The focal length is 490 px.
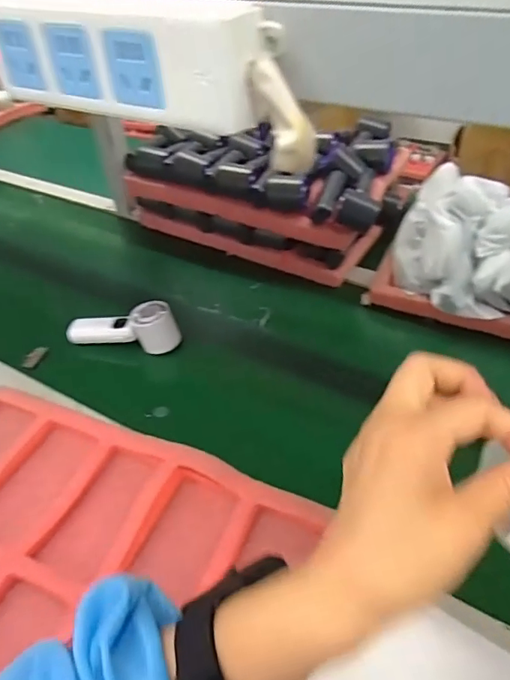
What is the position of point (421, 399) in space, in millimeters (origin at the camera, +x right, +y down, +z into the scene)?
(85, 30, 250)

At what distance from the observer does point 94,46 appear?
0.805 ft

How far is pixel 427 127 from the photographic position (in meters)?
0.948

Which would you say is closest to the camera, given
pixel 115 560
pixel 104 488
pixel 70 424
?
pixel 115 560

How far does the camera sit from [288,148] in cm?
23.1

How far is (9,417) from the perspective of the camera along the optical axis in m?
0.601

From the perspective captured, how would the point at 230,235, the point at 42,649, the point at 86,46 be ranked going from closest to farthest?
the point at 86,46 → the point at 42,649 → the point at 230,235

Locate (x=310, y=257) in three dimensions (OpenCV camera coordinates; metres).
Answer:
(0.092, -0.137, 0.817)

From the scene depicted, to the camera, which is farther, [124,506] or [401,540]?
[124,506]

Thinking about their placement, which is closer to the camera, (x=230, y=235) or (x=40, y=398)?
(x=40, y=398)

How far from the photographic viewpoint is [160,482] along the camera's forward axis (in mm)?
509

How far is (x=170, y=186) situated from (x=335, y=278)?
1.068 ft

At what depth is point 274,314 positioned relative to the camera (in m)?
0.764

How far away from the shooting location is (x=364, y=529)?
0.711ft

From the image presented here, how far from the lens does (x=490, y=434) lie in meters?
0.231

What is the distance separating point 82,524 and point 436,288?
528 mm

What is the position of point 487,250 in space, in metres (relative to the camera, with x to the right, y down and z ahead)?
(0.328, -0.126, 0.692)

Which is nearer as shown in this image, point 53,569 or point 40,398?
point 53,569

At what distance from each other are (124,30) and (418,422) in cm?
23.0

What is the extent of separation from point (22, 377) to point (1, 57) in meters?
0.462

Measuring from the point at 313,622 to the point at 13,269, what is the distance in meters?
0.953

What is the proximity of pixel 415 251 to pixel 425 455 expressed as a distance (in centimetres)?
58.0

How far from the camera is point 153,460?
20.78 inches
